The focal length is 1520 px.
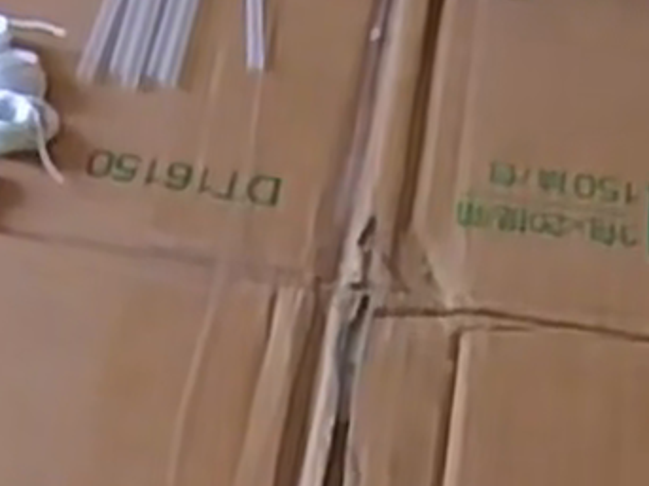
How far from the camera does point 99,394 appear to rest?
0.451m

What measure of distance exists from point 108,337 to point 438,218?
11.4cm

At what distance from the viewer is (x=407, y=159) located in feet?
1.700

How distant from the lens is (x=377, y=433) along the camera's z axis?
44.8cm

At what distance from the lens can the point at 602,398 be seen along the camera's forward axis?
45.4 cm

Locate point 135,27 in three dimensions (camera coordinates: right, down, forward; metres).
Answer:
(-0.068, -0.078, 0.552)

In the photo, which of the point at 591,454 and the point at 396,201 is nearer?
the point at 591,454

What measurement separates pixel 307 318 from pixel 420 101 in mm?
106

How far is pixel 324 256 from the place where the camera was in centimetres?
48.9

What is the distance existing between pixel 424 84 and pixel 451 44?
24 millimetres

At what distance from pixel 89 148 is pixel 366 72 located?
0.104 meters

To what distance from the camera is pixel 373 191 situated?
0.507 m

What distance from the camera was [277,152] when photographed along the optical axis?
52.0 cm

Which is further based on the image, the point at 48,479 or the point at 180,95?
the point at 180,95

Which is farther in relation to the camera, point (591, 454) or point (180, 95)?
point (180, 95)

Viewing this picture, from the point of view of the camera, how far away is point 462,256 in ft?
1.602

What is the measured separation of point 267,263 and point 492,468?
10.0 cm

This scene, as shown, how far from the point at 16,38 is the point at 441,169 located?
0.155 metres

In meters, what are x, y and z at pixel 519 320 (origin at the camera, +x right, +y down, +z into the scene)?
(0.061, 0.024, 0.472)

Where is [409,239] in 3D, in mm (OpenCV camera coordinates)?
(28, -1, 493)

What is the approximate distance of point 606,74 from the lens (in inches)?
21.57
